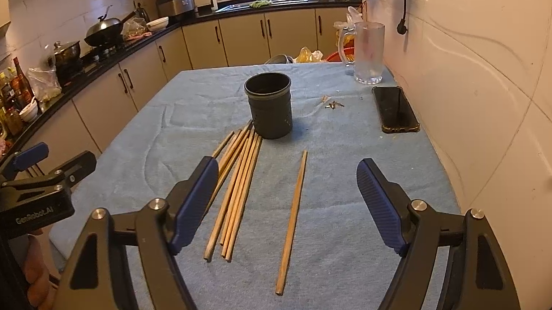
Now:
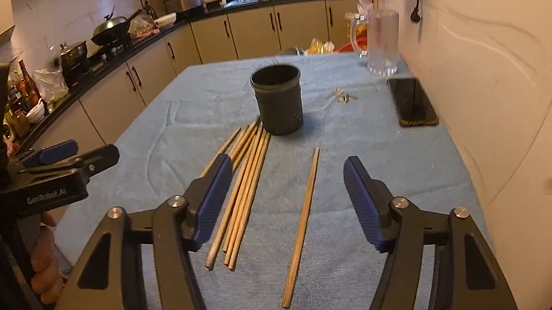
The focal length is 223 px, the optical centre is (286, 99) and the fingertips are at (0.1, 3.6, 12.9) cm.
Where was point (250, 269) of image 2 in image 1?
[245, 260]
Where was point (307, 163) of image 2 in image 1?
[296, 165]
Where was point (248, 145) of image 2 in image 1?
[241, 147]
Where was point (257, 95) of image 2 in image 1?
[251, 101]
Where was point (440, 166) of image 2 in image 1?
[419, 169]
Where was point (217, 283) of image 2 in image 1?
[214, 274]
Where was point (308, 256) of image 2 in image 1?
[297, 247]
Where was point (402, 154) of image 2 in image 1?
[384, 157]
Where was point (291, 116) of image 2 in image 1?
[281, 121]
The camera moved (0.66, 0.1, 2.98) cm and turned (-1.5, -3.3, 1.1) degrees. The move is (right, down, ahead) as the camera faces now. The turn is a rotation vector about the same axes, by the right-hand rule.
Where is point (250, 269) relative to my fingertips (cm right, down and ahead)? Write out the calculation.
Same point in image 1: (245, 260)
Lens distortion: too large to triangulate
Depth by eye: about 18.9 cm
Right of the camera: about -3.9 cm
Down from the camera: about 18.6 cm
Offset = (right, down, depth) - fingertips = (-3.9, 18.6, 18.9) - (0.1, 3.6, 12.9) = (-4.0, 15.0, 6.0) cm
Between the fingers? no
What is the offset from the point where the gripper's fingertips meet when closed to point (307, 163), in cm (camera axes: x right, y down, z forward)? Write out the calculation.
Same point in image 1: (296, 165)
Lens distortion: small
Corrected for the turn = (296, 165) rotated by (1.5, 3.3, -1.1) degrees = (310, 159)
Disparity in y = 159 - 163 = -4 px, too small to triangulate
Depth by eye: about 31.8 cm
Right of the camera: about 3.1 cm
Down from the camera: about 9.4 cm
Offset = (right, down, depth) - fingertips = (3.1, 9.4, 31.8) - (0.1, 3.6, 12.9) = (3.0, 5.8, 18.9) cm
Between the fingers? no
